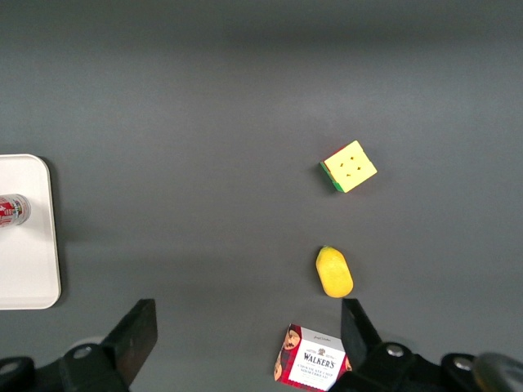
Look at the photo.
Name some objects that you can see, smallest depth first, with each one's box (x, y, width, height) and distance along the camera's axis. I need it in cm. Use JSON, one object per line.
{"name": "yellow sponge block", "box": [320, 140, 58, 53], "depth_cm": 46.0}
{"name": "yellow sponge block", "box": [315, 247, 39, 51], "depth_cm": 48.2}
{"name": "red and white can", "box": [0, 194, 31, 34], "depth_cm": 49.8}
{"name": "red Walkers cookie box", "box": [274, 324, 77, 68], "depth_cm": 50.5}
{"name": "white tray", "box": [0, 154, 60, 156], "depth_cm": 54.0}

